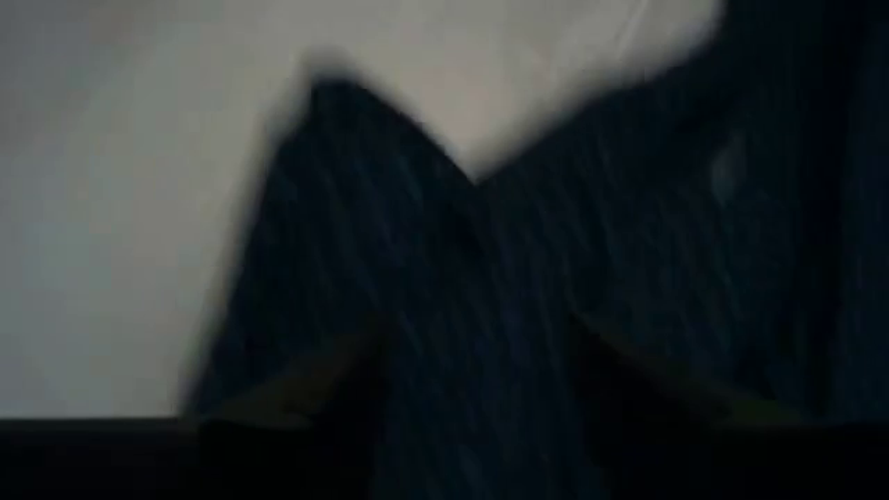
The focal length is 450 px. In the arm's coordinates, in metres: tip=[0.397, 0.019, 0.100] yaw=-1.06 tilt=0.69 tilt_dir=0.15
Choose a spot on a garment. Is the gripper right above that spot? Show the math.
Garment: pixel (656, 222)
Going straight down, the gripper lands at: (406, 360)
Error right in the picture ≈ 0.146 m
Error up in the picture ≈ 0.081 m
Picture right, in the arm's axes = (cos(yaw), sin(yaw)) = (cos(-1.06), sin(-1.06)) = (0.489, -0.872)
Picture up, in the arm's axes = (-sin(yaw), cos(yaw)) = (0.872, 0.489)
Move = error right · picture right + error up · picture up = 0.146 · (0.489, -0.872) + 0.081 · (0.872, 0.489) = (0.142, -0.088) m
Target = tip + move = (0.397, 0.019) + (0.142, -0.088) = (0.539, -0.069) m
Length of the move = √(0.142² + (-0.088)²) = 0.167 m
Lined up (within 0.02 m)? 0.167 ≥ 0.02, so no
